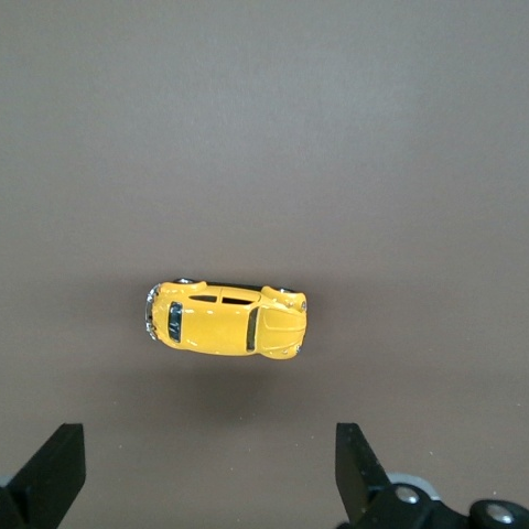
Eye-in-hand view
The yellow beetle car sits 0.11 m from the gripper's fingertips.
